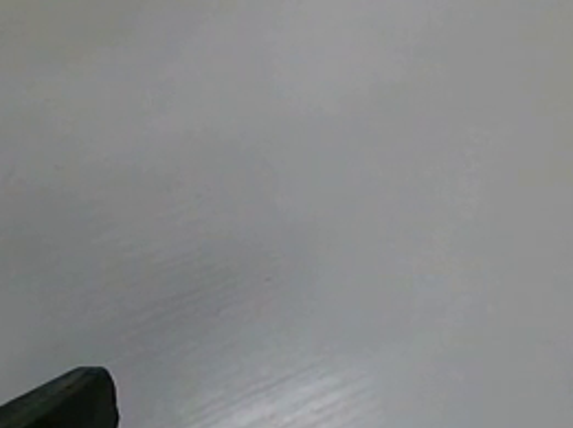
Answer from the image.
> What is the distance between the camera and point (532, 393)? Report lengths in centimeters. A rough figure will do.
Its depth is about 40 cm.
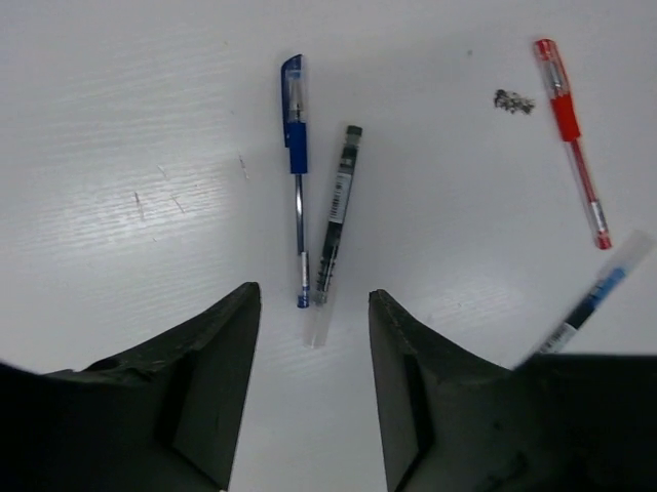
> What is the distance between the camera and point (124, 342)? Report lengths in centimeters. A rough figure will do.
Its depth is about 25 cm.
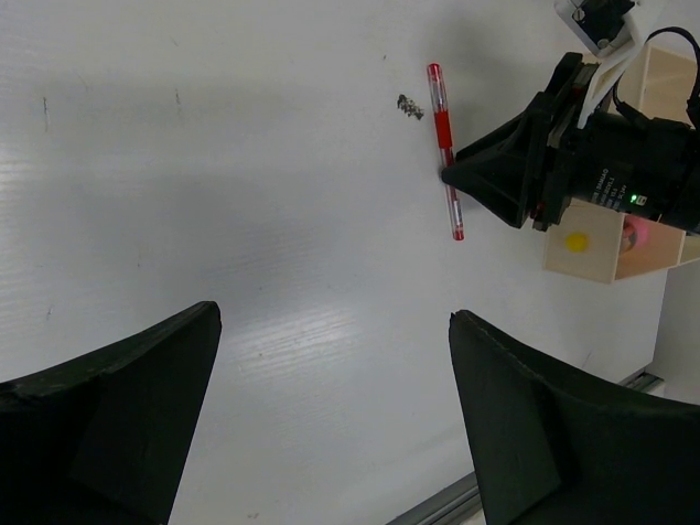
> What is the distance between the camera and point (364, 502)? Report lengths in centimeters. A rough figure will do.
Its depth is about 39 cm.
